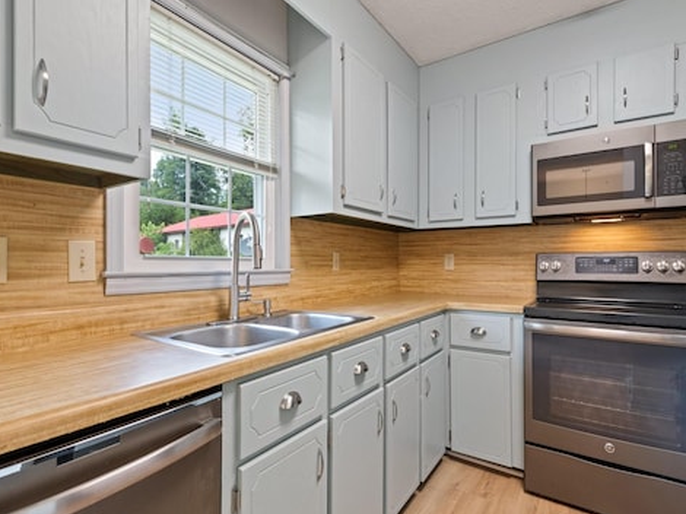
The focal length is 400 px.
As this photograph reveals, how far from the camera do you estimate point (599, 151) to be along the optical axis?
2.17 meters

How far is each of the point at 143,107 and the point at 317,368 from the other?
3.00ft

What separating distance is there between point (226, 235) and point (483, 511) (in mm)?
1768

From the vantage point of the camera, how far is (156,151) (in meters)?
1.53

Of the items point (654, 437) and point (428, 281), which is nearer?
point (654, 437)

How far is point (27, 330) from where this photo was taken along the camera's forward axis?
1.09m

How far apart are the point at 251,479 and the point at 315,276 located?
1.31 meters

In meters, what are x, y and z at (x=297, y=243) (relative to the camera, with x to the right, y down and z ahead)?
(-0.25, -0.07, 2.14)

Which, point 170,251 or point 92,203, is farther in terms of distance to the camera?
point 170,251

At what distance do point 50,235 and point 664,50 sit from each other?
282 cm

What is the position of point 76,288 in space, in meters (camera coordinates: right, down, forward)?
(-0.82, 0.10, 1.22)

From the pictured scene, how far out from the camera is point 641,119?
212cm

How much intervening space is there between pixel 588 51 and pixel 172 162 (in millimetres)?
2292

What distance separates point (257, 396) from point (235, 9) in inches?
64.8

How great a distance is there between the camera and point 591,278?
2.34 m

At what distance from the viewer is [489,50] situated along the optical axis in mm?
2578

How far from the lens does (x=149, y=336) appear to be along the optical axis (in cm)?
129

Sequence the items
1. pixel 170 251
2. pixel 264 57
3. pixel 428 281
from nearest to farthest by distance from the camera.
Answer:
pixel 170 251 < pixel 264 57 < pixel 428 281

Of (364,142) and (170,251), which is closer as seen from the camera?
(170,251)

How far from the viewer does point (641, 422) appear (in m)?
1.82

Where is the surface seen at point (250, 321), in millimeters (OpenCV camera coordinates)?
(-376, 264, 1627)

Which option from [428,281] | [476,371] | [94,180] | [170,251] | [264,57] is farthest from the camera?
[428,281]

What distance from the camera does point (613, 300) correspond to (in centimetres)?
223
